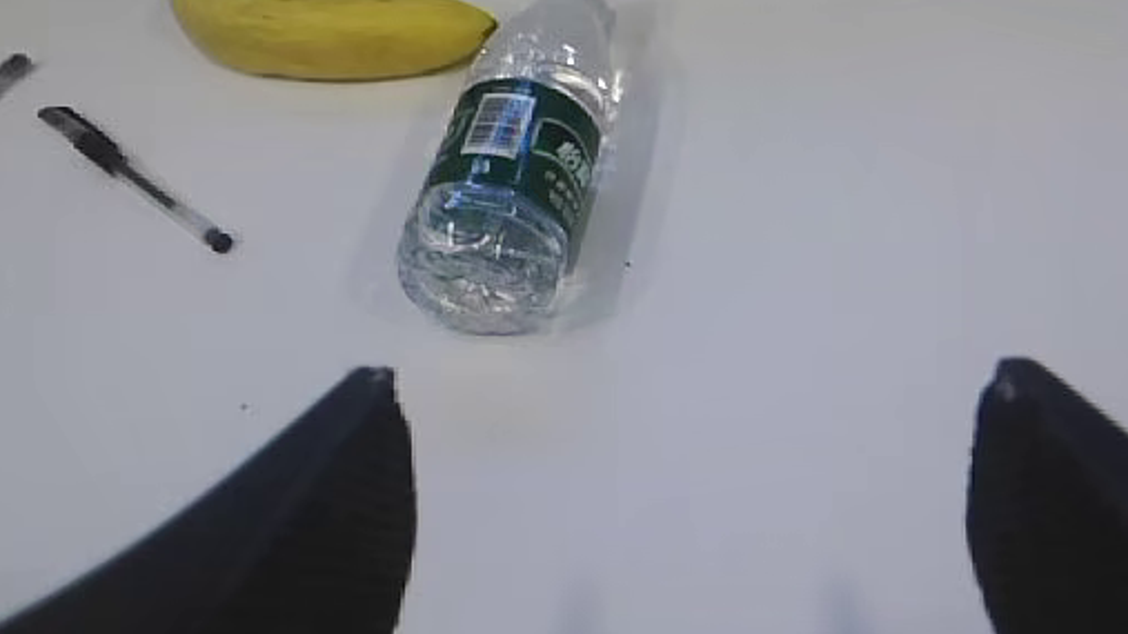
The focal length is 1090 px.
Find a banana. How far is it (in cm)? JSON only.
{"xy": [297, 34], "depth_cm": 51.2}
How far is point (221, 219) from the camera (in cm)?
48.3
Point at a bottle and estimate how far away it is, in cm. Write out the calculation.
Location: (495, 228)
Edges: (453, 117), (592, 175)
Apparent size = √((592 - 453)² + (175 - 117)²) = 151 px
Physical size ≈ 5.8 cm
Distance from the camera = focal length × physical size / apparent size = 1090 × 5.8 / 151 = 41.9 cm
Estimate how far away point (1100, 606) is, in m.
0.09
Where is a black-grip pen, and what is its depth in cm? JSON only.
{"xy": [63, 119], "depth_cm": 53.2}
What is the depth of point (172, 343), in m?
0.44
